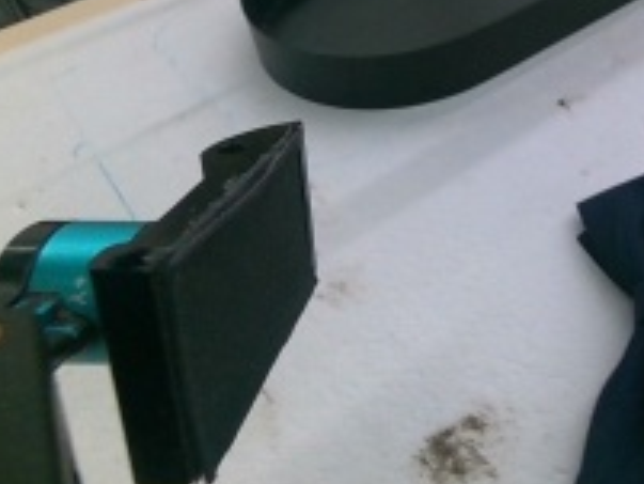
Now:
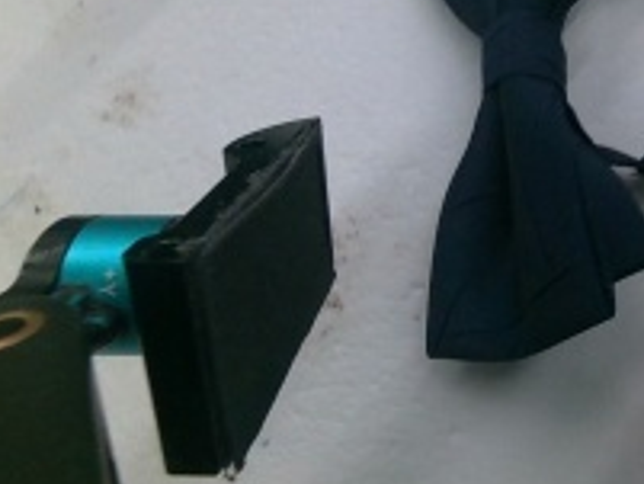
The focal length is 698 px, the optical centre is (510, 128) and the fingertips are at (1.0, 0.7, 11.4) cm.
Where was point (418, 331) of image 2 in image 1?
out of view
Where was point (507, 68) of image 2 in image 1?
out of view
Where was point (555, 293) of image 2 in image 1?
out of view
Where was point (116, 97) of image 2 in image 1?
[331, 284]
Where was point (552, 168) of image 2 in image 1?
out of view
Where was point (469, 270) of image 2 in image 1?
[617, 455]
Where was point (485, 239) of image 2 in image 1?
[633, 432]
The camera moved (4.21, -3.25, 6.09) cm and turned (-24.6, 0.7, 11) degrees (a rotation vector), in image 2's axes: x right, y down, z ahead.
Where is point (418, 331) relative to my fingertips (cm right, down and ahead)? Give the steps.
In image 1: out of view, so can't triangulate
Estimated depth ≈ 15.2 cm
Right of the camera = (x − centre x) × depth / focal length = (418 − 510) × 15.2 / 698 = -2.0 cm
Down from the camera = (y − centre y) × depth / focal length = (331 − 128) × 15.2 / 698 = 4.4 cm
From the fingertips = (right, down, depth) − fingertips = (-2.0, 4.4, 15.2) − (1.0, 0.7, 11.4) = (-3.0, 3.7, 3.8) cm
Between the fingers? no
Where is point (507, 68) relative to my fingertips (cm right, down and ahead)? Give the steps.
In image 1: out of view, so can't triangulate
Estimated depth ≈ 14.5 cm
Right of the camera = (x − centre x) × depth / focal length = (507 − 510) × 14.5 / 698 = -0.1 cm
Down from the camera = (y − centre y) × depth / focal length = (68 − 128) × 14.5 / 698 = -1.2 cm
From the fingertips = (right, down, depth) − fingertips = (-0.1, -1.2, 14.5) − (1.0, 0.7, 11.4) = (-1.1, -1.9, 3.1) cm
Between the fingers? no
